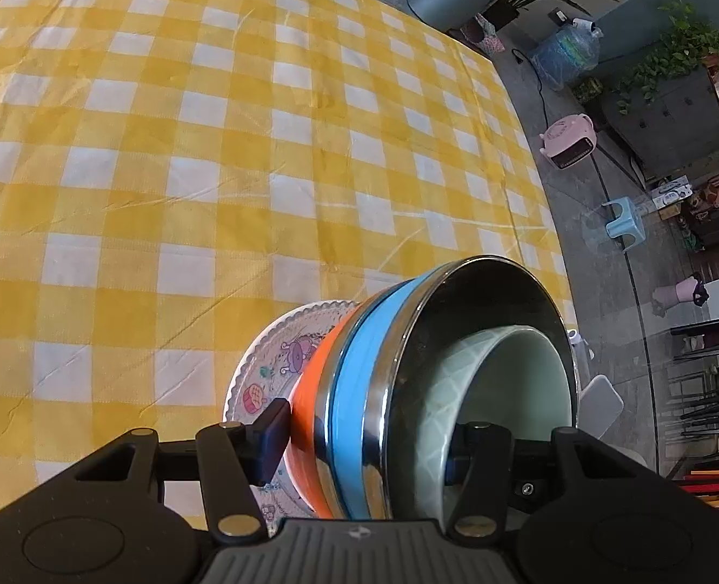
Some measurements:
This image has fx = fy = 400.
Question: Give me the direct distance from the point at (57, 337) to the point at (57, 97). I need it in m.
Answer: Around 0.153 meters.

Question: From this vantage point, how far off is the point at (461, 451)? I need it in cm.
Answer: Maybe 10.6 centimeters.

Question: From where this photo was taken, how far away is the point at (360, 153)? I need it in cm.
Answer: The camera is 29.5 centimeters from the point at (360, 153).

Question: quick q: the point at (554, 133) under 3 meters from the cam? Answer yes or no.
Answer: yes

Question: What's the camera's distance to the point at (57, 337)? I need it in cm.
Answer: It's roughly 15.3 centimeters from the lens.

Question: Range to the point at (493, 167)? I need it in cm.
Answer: Maybe 39.7 centimeters.

